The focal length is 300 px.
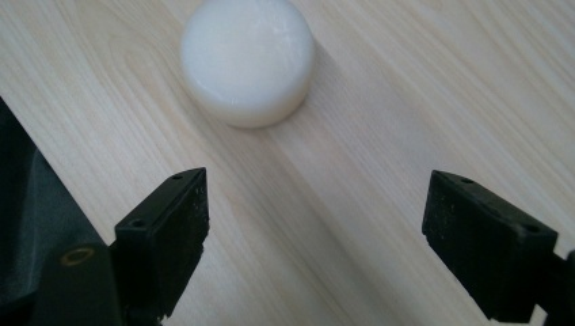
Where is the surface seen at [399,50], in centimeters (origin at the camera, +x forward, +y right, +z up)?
(17.5, 6.7, 6.6)

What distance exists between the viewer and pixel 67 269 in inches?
2.27

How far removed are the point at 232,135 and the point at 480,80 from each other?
5.89 inches

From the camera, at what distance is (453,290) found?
159 mm

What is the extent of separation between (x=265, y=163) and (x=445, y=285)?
0.119 metres

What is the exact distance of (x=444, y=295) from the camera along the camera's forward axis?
15.9cm

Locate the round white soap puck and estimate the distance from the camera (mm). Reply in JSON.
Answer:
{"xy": [247, 61], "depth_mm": 134}

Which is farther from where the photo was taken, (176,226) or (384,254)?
(384,254)

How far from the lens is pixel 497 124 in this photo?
17.1 centimetres

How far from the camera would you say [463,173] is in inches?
6.57

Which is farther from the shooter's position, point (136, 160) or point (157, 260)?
point (136, 160)

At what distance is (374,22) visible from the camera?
0.177 meters

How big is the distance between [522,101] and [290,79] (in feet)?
0.469

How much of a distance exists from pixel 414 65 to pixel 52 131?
0.694ft

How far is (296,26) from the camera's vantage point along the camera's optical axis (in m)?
0.138

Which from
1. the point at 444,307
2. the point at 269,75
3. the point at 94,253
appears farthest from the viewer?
the point at 444,307

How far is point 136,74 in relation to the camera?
0.170m

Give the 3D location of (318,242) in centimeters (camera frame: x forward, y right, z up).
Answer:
(16.0, 1.7, -4.3)
